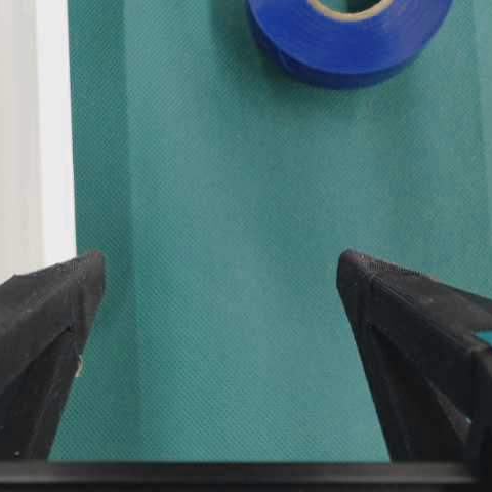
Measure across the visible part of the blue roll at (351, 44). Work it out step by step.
Real span ≈ 5.8 cm
Edges: (259, 44), (425, 44)
Span in pixels = 425 - 259 = 166 px
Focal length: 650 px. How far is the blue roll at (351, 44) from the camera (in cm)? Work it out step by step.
Distance = focal length × real span / span in pixels = 650 × 5.8 / 166 = 22.7 cm
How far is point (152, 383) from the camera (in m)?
0.234
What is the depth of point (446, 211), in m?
0.236
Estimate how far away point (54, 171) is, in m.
0.189
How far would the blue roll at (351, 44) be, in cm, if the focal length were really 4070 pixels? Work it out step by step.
Distance = focal length × real span / span in pixels = 4070 × 5.8 / 166 = 142.2 cm
